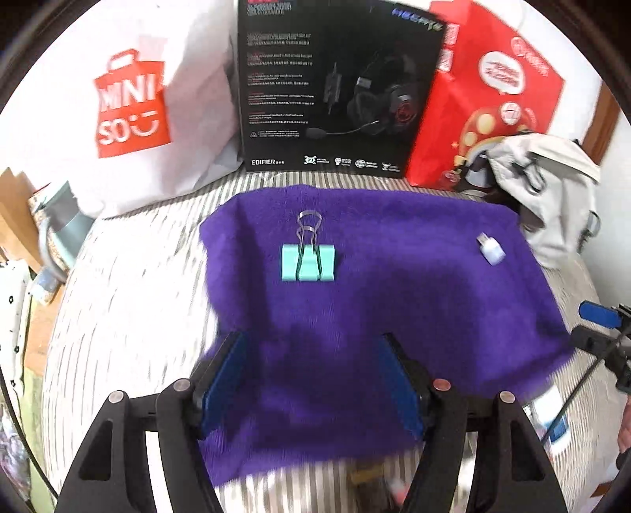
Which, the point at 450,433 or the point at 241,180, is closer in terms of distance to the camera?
the point at 450,433

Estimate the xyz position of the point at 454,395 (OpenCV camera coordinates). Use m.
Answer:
(0.049, 0.042, 0.065)

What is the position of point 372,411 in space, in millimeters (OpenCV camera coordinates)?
(41, 93, 142)

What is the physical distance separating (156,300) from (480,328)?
293 millimetres

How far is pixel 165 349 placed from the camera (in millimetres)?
161

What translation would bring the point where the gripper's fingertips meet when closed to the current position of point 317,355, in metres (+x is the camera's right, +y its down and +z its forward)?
(0.004, 0.022, 0.033)

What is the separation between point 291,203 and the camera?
0.209 m

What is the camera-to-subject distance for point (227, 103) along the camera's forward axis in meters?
0.194

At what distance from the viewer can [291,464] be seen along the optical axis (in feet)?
0.397

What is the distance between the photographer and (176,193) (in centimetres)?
23.2

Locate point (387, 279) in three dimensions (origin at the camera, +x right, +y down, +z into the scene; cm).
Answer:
(6.5, 0.5, 20.0)

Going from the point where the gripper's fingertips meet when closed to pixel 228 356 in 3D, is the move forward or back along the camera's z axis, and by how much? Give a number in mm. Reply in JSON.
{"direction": "back", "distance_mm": 35}

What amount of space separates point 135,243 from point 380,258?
25.7 centimetres

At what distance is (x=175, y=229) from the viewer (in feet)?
0.746

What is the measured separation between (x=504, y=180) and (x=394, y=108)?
16.0 cm

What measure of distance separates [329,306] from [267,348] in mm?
56

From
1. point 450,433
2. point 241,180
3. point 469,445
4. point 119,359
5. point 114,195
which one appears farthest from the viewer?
point 241,180

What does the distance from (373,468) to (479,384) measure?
11.0 centimetres

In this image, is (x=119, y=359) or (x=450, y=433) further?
(x=119, y=359)

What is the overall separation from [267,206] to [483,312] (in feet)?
0.743

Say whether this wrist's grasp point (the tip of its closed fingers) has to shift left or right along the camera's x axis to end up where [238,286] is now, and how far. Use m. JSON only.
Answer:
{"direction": "left", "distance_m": 0.049}

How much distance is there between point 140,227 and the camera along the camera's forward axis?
0.742 feet

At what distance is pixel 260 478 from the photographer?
0.380 feet

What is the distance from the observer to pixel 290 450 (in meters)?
0.125

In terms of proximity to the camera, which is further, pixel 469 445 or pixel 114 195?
pixel 114 195

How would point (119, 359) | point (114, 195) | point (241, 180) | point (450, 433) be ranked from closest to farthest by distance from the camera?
point (450, 433), point (119, 359), point (114, 195), point (241, 180)

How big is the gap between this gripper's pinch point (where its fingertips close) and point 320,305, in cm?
5.5
